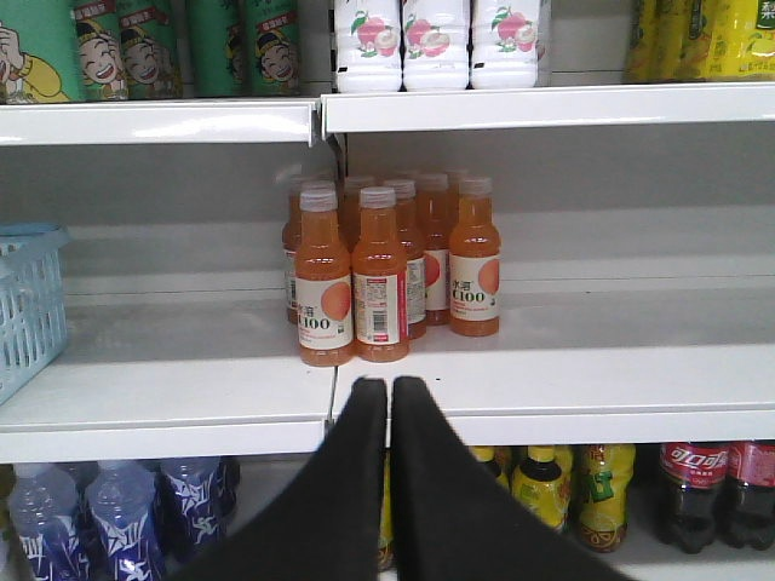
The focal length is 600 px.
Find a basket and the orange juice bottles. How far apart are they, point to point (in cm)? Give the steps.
Basket: at (27, 303), depth ≈ 63.9 cm
Orange juice bottles: at (388, 274), depth ≈ 65.5 cm
Difference in the image plane ≈ 38.1 cm
Depth difference = 65.5 − 63.9 = 1.6 cm
Straight-line distance = √(difference in the image plane² + depth difference²) = √(38.1² + 1.6²) = 38.1 cm
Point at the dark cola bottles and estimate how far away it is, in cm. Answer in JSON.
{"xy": [696, 483], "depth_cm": 75.1}
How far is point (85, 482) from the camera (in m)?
0.711
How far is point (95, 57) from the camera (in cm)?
57.6
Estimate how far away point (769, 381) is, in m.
0.620
